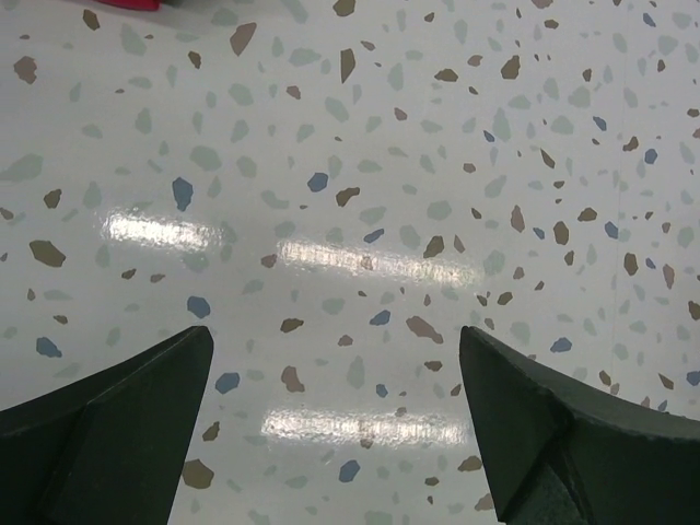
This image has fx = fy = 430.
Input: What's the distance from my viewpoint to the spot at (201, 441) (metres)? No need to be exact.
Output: Around 0.26 m
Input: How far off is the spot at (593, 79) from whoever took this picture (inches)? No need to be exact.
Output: Around 14 in
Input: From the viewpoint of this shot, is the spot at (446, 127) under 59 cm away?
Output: Yes
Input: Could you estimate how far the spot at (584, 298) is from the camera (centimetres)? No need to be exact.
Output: Around 34 cm
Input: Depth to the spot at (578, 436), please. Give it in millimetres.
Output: Around 72 mm
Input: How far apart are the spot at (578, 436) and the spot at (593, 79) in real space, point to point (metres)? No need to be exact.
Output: Around 0.38 m
